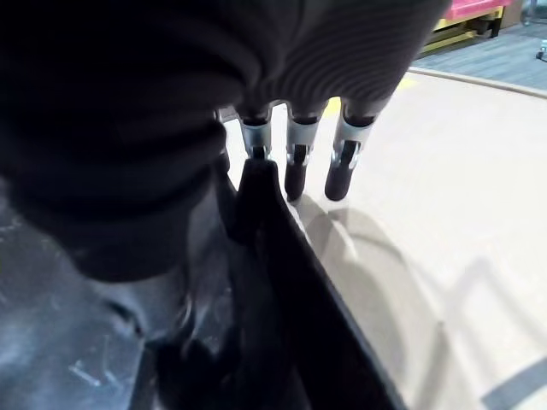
Estimate the camera's range to the surface at [148, 251]. Reply in plain English.
Answer:
The distance between the camera and the surface at [148, 251] comes out to 0.072 meters.
please estimate depth for the surface at [473, 388]
Reply in plain English.
Answer:
Seen from the camera, the surface at [473, 388] lies at a depth of 0.099 meters.
What's the distance to the surface at [177, 227] from the camera position? Reply in plain English.
Answer:
The estimated depth of the surface at [177, 227] from the camera is 0.072 meters.
Checking: how far is the surface at [320, 274] from my camera right now? Reply in plain English.
Answer:
As far as I can tell, the surface at [320, 274] is 0.074 meters from the camera.
How far away from the viewer does the surface at [444, 323] sit? Reply in plain English.
Answer:
The surface at [444, 323] is at a depth of 0.117 meters.
